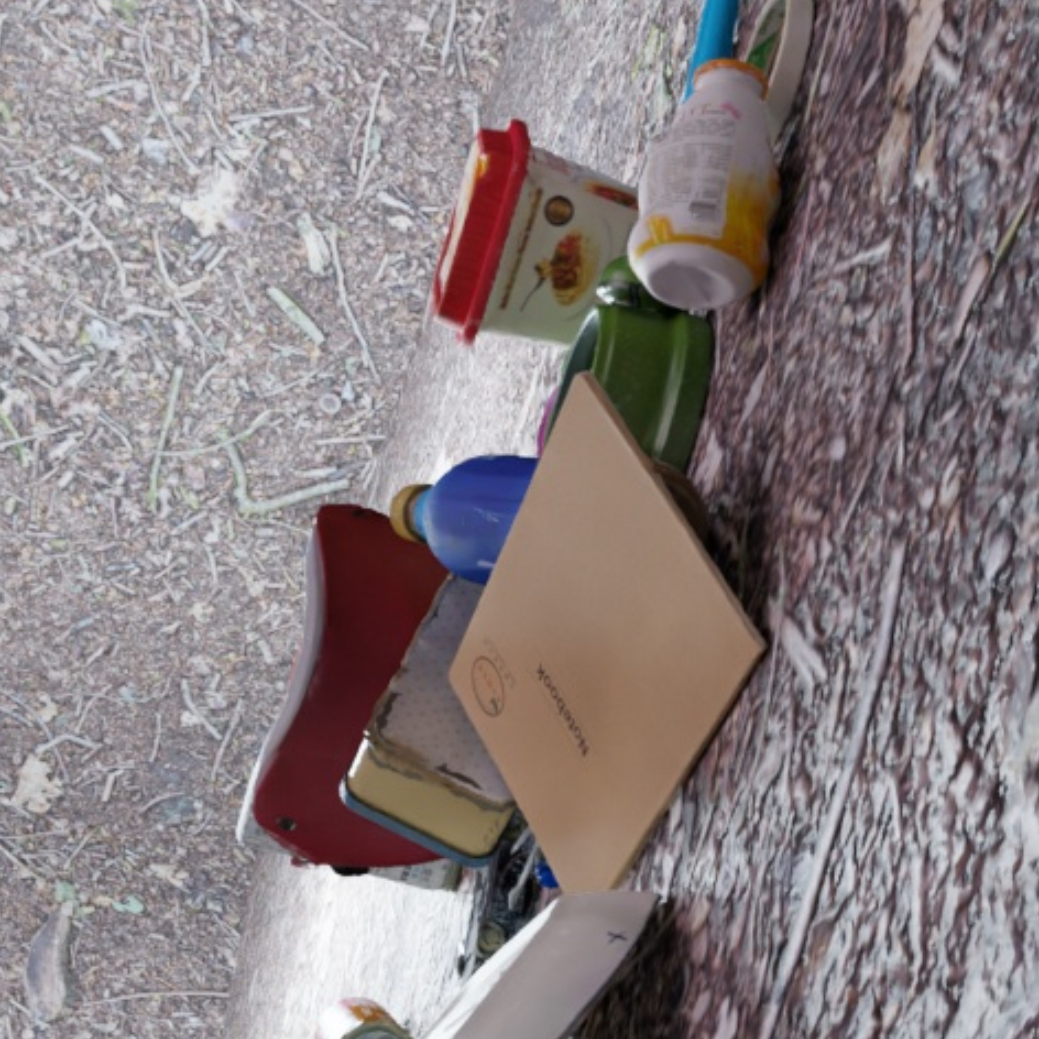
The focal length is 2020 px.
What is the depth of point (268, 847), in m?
1.304
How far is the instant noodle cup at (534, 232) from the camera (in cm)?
111.0
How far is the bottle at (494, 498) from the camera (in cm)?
94.8
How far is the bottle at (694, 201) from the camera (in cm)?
90.4
